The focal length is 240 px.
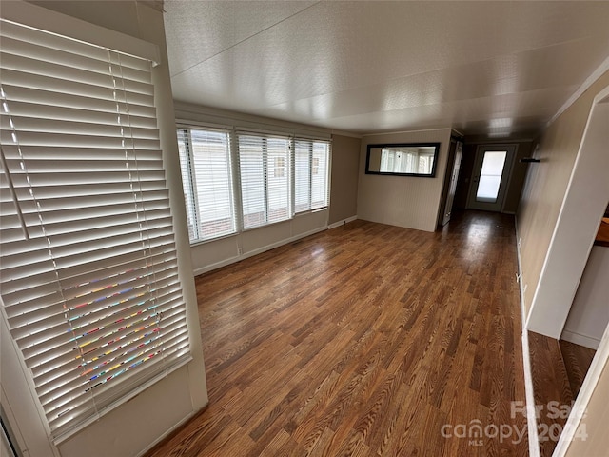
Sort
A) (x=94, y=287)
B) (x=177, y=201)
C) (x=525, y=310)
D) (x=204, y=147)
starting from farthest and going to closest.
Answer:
(x=204, y=147)
(x=525, y=310)
(x=177, y=201)
(x=94, y=287)

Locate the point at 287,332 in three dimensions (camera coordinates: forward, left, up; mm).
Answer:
(2229, 154, -966)

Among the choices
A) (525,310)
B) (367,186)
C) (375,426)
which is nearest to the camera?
(375,426)

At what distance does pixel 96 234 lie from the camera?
959 mm

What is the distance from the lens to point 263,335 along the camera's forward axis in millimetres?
2191

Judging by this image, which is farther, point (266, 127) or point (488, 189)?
point (488, 189)

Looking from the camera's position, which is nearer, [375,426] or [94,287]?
[94,287]

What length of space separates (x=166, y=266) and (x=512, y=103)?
3637 mm

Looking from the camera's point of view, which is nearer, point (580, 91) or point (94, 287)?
point (94, 287)

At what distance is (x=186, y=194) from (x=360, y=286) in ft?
8.02

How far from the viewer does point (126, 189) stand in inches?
39.4

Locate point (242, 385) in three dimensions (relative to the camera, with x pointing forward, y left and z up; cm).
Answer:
(171, 44, -111)

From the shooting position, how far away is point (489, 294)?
9.35 feet

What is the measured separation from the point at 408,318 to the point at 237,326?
1702 mm

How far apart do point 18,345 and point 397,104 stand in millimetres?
3326

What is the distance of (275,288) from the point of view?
299 cm

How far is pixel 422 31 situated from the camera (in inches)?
47.7

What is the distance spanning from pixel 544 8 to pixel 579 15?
0.73 feet

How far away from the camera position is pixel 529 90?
2.19 metres

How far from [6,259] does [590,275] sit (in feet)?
11.4

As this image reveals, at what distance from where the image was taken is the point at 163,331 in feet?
4.02

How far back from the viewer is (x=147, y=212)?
1075 millimetres

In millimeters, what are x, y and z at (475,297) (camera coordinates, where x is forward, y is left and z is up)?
(2789, -1982, -800)
